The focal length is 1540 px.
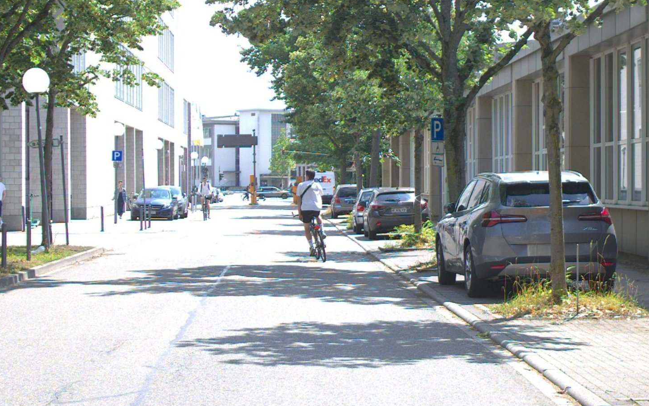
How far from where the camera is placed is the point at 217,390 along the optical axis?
11.3 m

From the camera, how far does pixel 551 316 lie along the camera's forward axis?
55.2 feet

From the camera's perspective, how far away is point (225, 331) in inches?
619

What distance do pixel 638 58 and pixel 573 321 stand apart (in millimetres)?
17238

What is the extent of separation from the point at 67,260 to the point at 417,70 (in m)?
9.45

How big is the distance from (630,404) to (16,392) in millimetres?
4363

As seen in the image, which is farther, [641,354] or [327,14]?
[327,14]

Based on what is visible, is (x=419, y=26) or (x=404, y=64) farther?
(x=404, y=64)

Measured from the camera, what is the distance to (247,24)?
2673 cm

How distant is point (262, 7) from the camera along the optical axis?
2704 centimetres

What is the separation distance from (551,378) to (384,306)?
7.23m

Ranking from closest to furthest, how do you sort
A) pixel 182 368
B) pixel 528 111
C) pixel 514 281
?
1. pixel 182 368
2. pixel 514 281
3. pixel 528 111

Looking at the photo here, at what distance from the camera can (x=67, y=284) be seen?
24222 millimetres

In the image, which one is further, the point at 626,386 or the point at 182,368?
the point at 182,368

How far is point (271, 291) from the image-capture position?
71.0 ft

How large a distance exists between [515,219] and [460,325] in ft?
11.1

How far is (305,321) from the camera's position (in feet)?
56.0

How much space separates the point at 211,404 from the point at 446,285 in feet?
41.3

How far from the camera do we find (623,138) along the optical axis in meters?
31.3

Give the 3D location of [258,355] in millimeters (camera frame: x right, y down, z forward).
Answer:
(-572, 1325, 13403)

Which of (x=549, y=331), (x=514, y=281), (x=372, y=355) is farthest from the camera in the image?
(x=514, y=281)

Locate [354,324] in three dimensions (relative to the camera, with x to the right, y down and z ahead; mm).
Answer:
(331, 1315, 16846)

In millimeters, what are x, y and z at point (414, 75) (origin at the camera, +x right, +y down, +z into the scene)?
(1771, -2487, 30187)
